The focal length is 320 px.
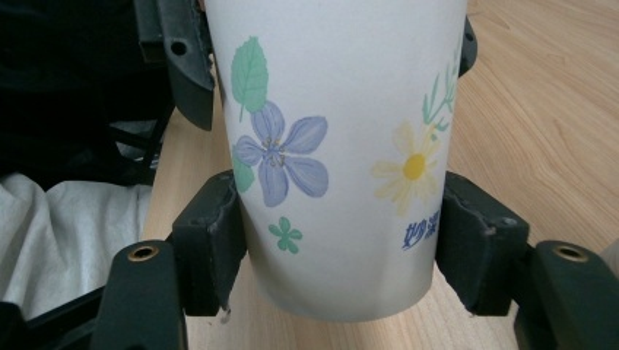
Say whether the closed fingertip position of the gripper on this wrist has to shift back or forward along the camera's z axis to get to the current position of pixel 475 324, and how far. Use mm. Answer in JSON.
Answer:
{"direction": "forward", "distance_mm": 61}

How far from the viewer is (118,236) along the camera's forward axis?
284 mm

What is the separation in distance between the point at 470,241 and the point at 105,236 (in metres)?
0.30

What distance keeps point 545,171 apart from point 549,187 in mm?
15

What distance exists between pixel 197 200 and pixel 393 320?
0.15 m

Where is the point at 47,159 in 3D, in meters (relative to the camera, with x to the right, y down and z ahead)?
(-0.262, -0.015, 0.316)

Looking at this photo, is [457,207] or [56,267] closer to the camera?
[457,207]

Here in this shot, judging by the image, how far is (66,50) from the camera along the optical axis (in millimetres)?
259

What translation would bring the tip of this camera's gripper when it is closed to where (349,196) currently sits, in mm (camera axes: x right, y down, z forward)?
(0, -2, -46)

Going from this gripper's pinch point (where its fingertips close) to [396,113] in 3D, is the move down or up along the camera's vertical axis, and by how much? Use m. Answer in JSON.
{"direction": "up", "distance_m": 0.018}

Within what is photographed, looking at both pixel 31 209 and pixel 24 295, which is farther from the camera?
pixel 31 209

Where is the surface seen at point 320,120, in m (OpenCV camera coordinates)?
(0.002, -0.010, 0.061)

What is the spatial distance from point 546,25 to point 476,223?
402mm

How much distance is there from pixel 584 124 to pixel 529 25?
0.17 metres

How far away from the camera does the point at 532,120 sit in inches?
10.38

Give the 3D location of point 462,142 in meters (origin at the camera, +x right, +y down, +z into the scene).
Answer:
(0.127, -0.027, 0.262)

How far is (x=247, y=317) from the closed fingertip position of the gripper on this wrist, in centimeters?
13.0

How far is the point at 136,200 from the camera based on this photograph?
33.0cm

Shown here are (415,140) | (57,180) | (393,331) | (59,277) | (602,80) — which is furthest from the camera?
(57,180)

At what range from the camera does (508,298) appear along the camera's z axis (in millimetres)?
71

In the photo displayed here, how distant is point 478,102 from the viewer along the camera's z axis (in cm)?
28.9

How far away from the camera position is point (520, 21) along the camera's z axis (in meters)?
0.37

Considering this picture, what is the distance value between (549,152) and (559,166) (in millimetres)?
15

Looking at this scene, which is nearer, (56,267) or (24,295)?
(24,295)

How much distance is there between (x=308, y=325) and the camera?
19.0 centimetres

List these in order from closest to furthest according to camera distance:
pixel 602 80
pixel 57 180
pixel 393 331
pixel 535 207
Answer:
pixel 393 331
pixel 535 207
pixel 602 80
pixel 57 180

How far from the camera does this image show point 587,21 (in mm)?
342
